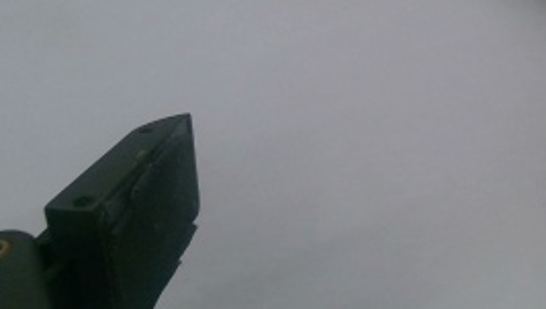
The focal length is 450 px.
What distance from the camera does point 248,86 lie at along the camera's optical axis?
0.771 feet

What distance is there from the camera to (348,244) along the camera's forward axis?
18.2cm

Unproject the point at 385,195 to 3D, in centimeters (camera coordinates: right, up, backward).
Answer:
(5.0, -1.8, -19.5)

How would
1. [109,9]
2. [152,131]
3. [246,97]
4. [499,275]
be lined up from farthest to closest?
[109,9], [246,97], [499,275], [152,131]

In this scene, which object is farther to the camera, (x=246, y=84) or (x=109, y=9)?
(x=109, y=9)

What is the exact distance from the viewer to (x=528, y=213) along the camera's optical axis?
188 mm

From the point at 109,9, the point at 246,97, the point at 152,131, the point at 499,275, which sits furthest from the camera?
the point at 109,9

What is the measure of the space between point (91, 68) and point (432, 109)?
0.592 ft

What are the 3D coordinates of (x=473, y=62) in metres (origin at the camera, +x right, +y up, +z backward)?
(0.119, 0.054, -0.248)

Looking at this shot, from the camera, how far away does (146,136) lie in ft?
0.29

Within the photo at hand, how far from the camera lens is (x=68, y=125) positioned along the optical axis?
219mm

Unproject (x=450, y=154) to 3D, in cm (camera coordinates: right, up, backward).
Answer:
(8.7, 0.0, -20.8)

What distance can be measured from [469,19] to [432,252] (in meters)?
0.17

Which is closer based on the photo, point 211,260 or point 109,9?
point 211,260

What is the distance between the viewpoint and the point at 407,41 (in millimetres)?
258

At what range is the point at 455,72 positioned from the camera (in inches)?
9.53

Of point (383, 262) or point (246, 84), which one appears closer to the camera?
point (383, 262)

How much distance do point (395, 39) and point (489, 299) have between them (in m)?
0.16

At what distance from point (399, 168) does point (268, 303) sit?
8.5cm

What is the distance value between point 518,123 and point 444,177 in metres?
0.06

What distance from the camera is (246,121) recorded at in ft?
0.72

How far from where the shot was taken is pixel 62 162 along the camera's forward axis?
207mm
